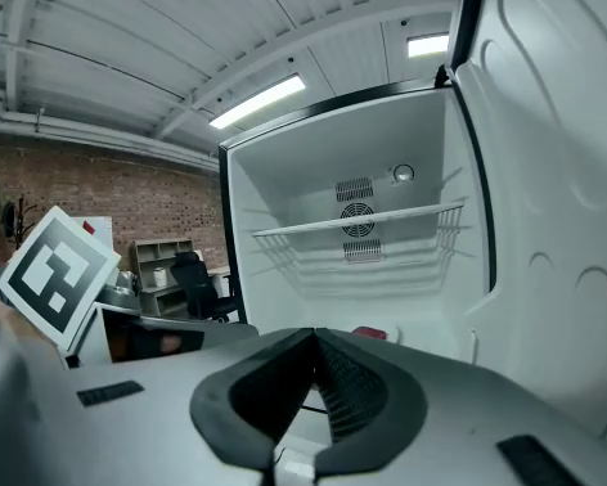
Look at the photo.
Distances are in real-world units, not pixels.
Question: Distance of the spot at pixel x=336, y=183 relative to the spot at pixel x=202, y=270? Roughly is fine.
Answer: The Euclidean distance from the spot at pixel x=202, y=270 to the spot at pixel x=336, y=183 measures 8 ft.

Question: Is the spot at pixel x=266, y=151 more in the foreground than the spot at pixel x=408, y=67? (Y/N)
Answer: Y

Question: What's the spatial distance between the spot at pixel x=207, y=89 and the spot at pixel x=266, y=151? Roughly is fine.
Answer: The real-world distance between the spot at pixel x=207, y=89 and the spot at pixel x=266, y=151 is approximately 7 ft.

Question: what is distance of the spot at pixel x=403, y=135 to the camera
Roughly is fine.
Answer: The distance from the camera to the spot at pixel x=403, y=135 is 1 ft.

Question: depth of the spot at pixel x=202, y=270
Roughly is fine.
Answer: The spot at pixel x=202, y=270 sits 8 ft from the camera.

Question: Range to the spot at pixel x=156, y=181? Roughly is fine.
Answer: The z-distance from the camera to the spot at pixel x=156, y=181 is 8 ft.

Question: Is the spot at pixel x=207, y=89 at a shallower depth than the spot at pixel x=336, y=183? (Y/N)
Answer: N

